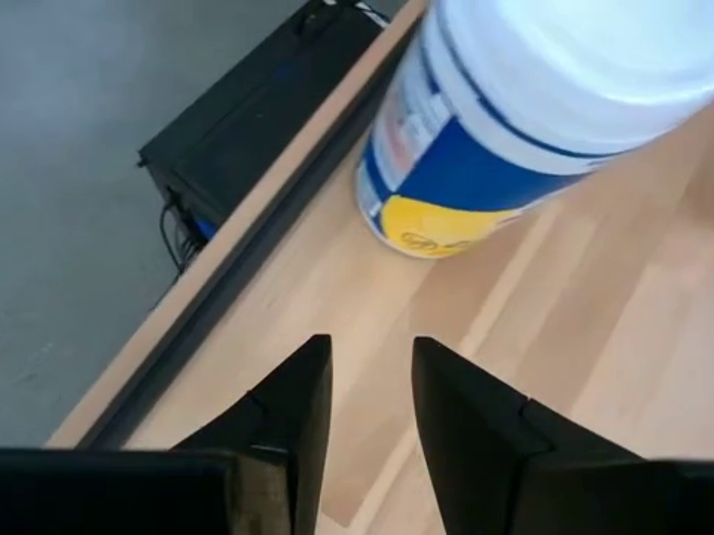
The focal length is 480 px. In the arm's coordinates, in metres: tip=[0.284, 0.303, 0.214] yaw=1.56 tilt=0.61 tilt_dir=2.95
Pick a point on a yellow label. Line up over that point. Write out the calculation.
Yellow label: pixel (435, 225)
Going straight down, the gripper lands at: (300, 382)
Gap right in the image ≈ 0.071 m
Gap up in the image ≈ 0.087 m
Image right, in the arm's axes = (cos(yaw), sin(yaw)) = (cos(1.56), sin(1.56)) = (0.011, 1.000)
Image up, in the arm's axes = (-sin(yaw), cos(yaw)) = (-1.000, 0.011)
Move = gap right × image right + gap up × image up = 0.071 × (0.011, 1.000) + 0.087 × (-1.000, 0.011) = (-0.086, 0.072) m
New position = tip + move = (0.284, 0.303) + (-0.086, 0.072) = (0.198, 0.375) m
Length of the move = √((-0.086)² + 0.072²) = 0.112 m
Already lined up (within 0.02 m)? 0.112 ≥ 0.02, so no
